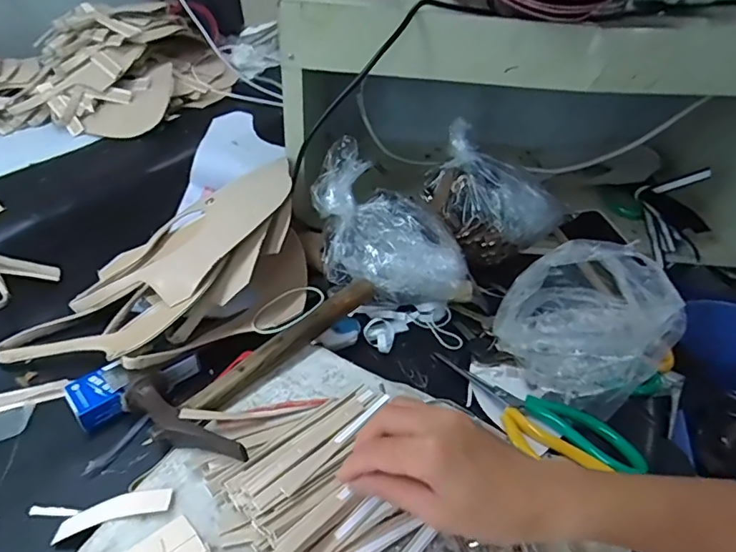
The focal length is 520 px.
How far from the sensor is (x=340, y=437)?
37.1cm

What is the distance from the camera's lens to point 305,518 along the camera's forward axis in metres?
0.336

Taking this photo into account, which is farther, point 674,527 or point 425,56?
point 425,56

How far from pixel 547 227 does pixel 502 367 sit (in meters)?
0.196

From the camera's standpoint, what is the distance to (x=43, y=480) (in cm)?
39.2

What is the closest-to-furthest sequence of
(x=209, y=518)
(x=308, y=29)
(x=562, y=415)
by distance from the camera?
1. (x=209, y=518)
2. (x=562, y=415)
3. (x=308, y=29)

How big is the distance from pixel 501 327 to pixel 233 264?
25.3cm

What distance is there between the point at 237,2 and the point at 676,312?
978mm

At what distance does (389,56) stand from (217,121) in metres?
0.318

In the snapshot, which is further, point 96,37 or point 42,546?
point 96,37

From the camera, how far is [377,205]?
0.548 metres

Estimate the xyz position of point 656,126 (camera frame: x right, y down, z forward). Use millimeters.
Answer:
(349, -181, 636)

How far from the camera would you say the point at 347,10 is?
47.5 cm

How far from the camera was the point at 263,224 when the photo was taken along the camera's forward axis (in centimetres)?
48.8

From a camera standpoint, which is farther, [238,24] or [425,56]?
[238,24]

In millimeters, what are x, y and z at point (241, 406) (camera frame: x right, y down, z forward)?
(-104, 107, 425)

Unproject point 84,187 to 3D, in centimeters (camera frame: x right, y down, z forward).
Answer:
(-32.9, -10.2, 59.5)

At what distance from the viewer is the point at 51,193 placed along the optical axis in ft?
1.886

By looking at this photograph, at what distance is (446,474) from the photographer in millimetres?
289

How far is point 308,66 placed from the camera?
51.5 cm

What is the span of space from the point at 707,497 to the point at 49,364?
52.0cm

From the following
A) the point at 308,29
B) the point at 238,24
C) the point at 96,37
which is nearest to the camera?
the point at 308,29

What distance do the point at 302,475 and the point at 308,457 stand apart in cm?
1.3
